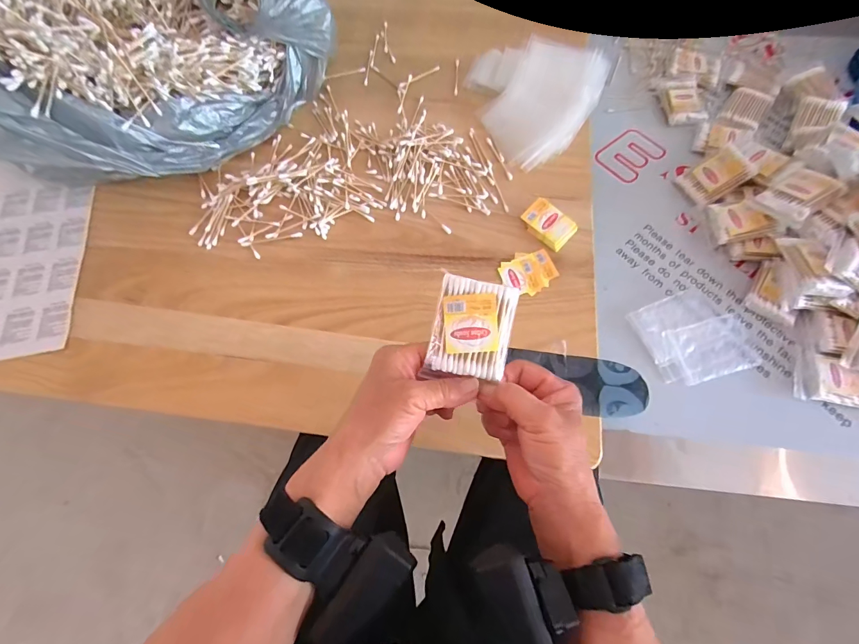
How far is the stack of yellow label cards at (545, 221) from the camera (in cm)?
46.2
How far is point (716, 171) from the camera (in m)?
0.511
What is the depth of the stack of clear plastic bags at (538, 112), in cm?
52.7
